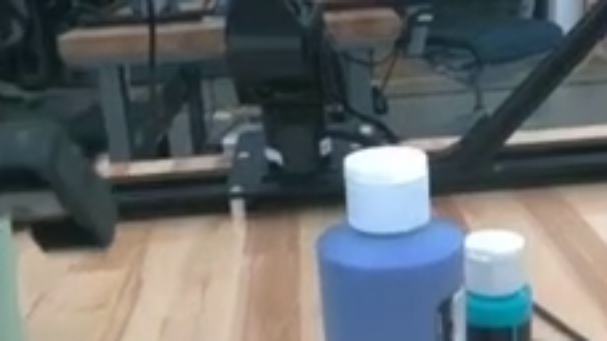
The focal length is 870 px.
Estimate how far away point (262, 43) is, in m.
0.671
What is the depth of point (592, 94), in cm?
371.3
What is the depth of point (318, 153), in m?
0.733
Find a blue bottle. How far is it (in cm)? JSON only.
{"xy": [392, 249], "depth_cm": 26.8}
